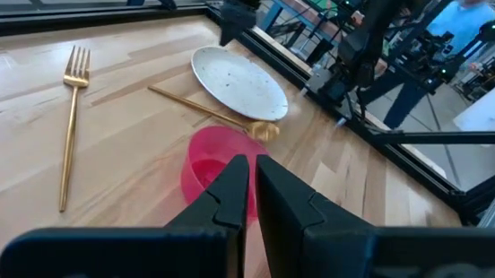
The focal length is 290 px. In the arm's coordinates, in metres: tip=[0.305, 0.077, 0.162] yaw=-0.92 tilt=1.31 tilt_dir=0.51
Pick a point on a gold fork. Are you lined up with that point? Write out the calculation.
Gold fork: pixel (77, 74)
Going straight down, the gripper lands: below the picture
Error right in the picture ≈ -0.137 m
Error up in the picture ≈ 0.245 m
Picture right, in the arm's axes = (cos(yaw), sin(yaw)) = (cos(-0.92), sin(-0.92)) = (0.606, -0.796)
Picture up, in the arm's axes = (-sin(yaw), cos(yaw)) = (0.796, 0.606)
Move = error right · picture right + error up · picture up = -0.137 · (0.606, -0.796) + 0.245 · (0.796, 0.606) = (0.112, 0.258) m
Goal = tip + move = (0.305, 0.077) + (0.112, 0.258) = (0.417, 0.335) m
Length of the move = √(0.112² + 0.258²) = 0.281 m
Lined up (within 0.02 m)? 0.281 ≥ 0.02, so no
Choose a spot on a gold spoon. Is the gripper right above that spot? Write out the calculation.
Gold spoon: pixel (262, 130)
Going straight down, the gripper lands: below the picture
Error right in the picture ≈ 0.136 m
Error up in the picture ≈ 0.289 m
Picture right, in the arm's axes = (cos(yaw), sin(yaw)) = (cos(-0.92), sin(-0.92)) = (0.606, -0.796)
Picture up, in the arm's axes = (-sin(yaw), cos(yaw)) = (0.796, 0.606)
Move = error right · picture right + error up · picture up = 0.136 · (0.606, -0.796) + 0.289 · (0.796, 0.606) = (0.312, 0.067) m
Goal = tip + move = (0.305, 0.077) + (0.312, 0.067) = (0.617, 0.144) m
Length of the move = √(0.312² + 0.067²) = 0.319 m
Lined up (within 0.02 m)? 0.319 ≥ 0.02, so no
